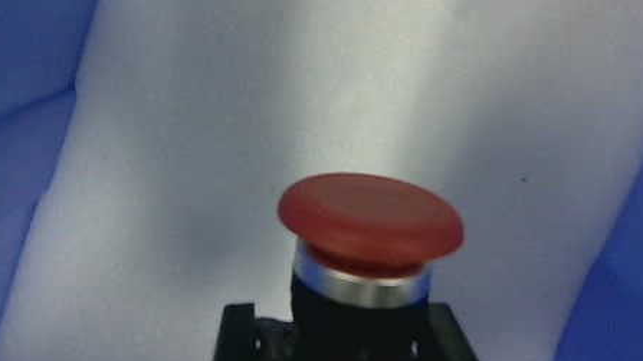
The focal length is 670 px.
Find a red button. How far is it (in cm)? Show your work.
Position in the image: (371, 225)
Endpoints: (285, 225), (462, 225)
Size in pixels = 462 − 285 = 177 px
Actual size ≈ 4.0 cm
Distance = focal length × actual size / size in pixels = 670 × 4.0 / 177 = 15.1 cm
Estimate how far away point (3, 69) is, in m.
0.155
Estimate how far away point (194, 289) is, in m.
0.218
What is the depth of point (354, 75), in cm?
20.7
